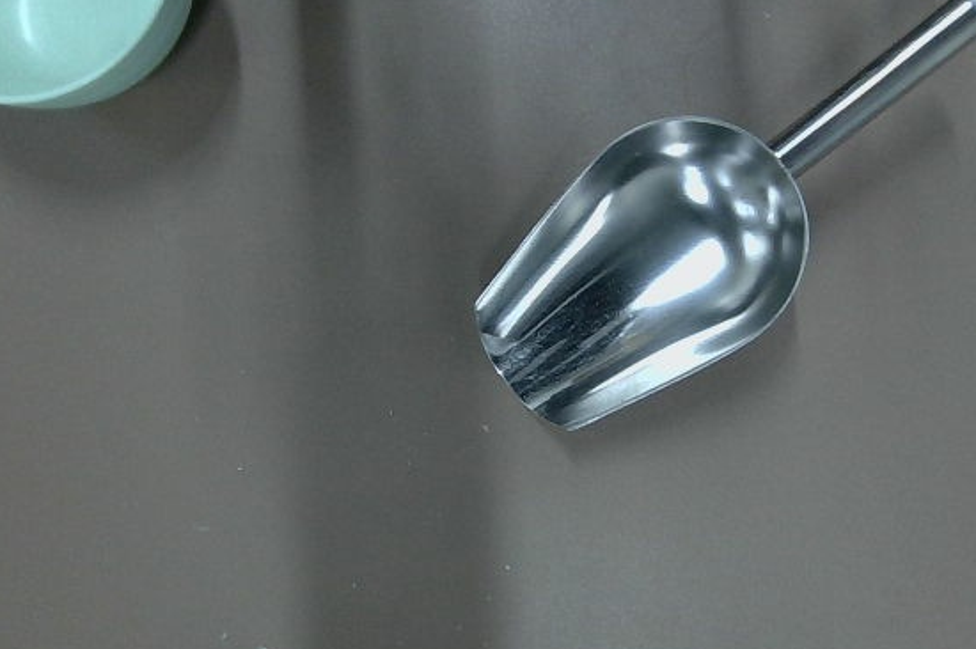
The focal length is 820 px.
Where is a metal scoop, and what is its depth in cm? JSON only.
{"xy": [648, 273], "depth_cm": 35.1}
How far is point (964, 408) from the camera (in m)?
0.354
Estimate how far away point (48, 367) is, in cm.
38.1
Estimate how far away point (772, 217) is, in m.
0.328
